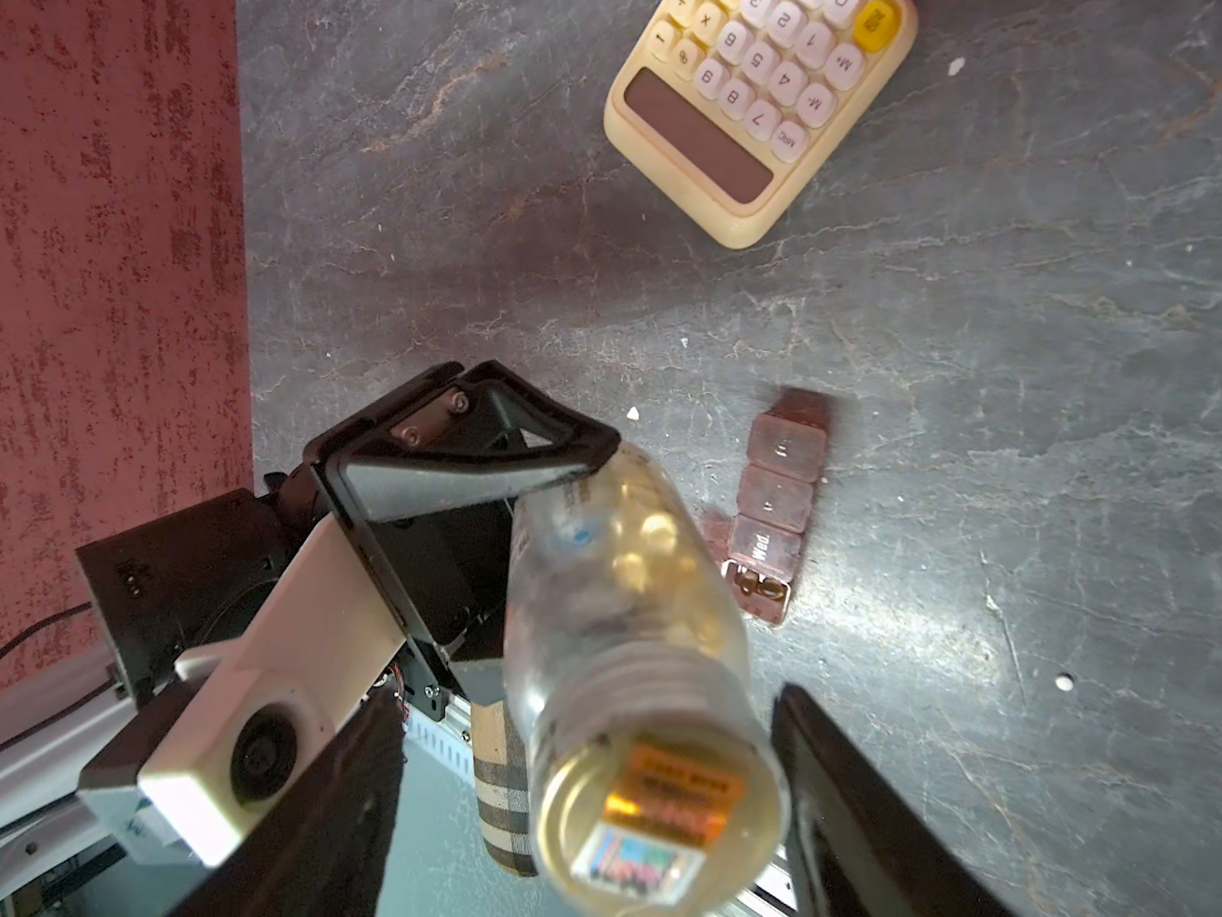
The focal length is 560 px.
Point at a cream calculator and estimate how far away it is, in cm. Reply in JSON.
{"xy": [777, 38], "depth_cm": 28.1}
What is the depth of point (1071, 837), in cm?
27.8
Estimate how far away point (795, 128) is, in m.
0.282
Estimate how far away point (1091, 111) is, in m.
0.240
